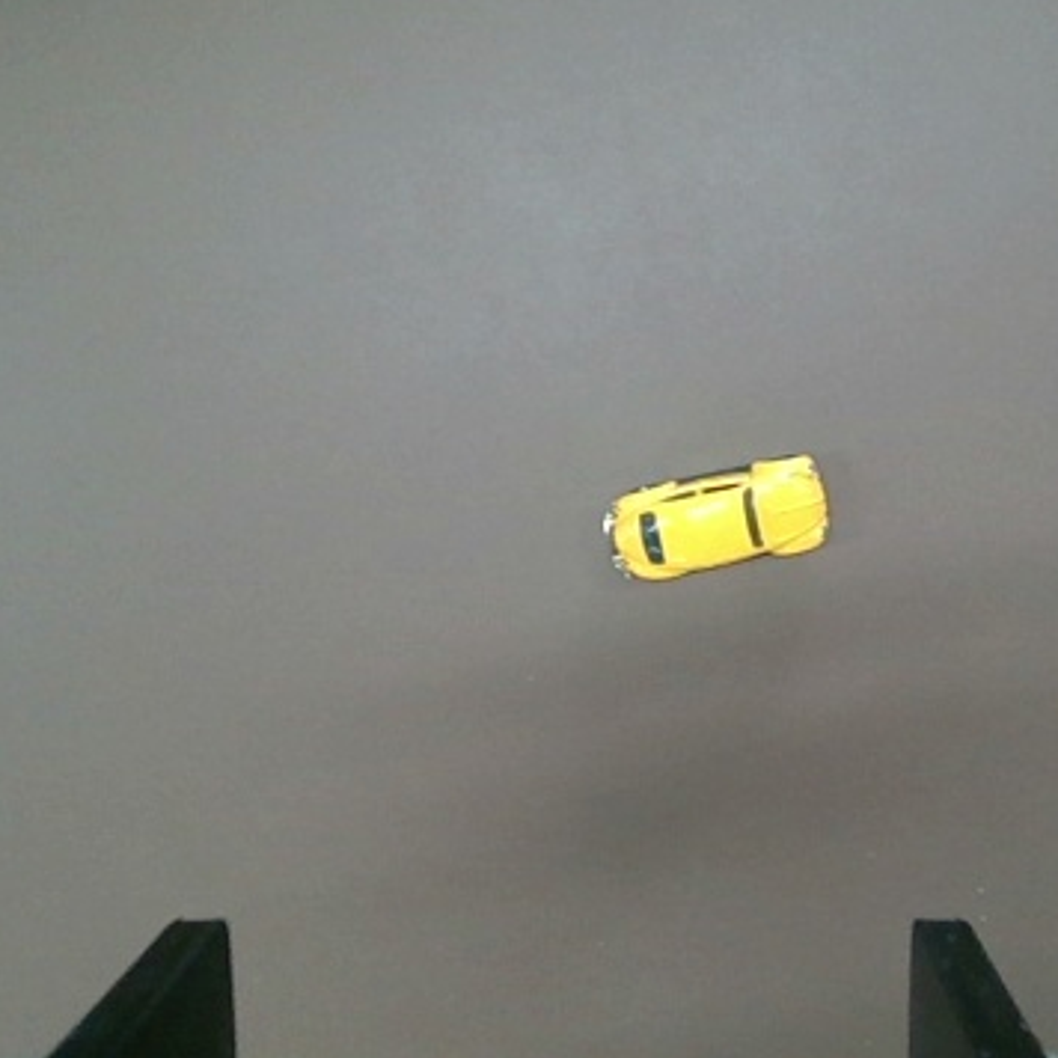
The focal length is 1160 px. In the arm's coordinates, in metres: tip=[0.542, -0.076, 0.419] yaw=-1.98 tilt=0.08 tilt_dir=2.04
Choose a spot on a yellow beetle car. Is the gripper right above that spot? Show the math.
Yellow beetle car: pixel (720, 518)
Going straight down, the gripper lands at: (666, 513)
Gap right in the image ≈ 0.026 m
Gap up in the image ≈ -0.002 m
Image right, in the arm's axes = (cos(yaw), sin(yaw)) = (cos(-1.98), sin(-1.98)) = (-0.398, -0.917)
Image up, in the arm's axes = (-sin(yaw), cos(yaw)) = (0.917, -0.398)
Move = gap right × image right + gap up × image up = 0.026 × (-0.398, -0.917) + (-0.002) × (0.917, -0.398) = (-0.012, -0.023) m
New position = tip + move = (0.542, -0.076) + (-0.012, -0.023) = (0.530, -0.099) m
Distance to move = √((-0.012)² + (-0.023)²) = 0.026 m
Lined up (within 0.02 m)? 0.026 ≥ 0.02, so no
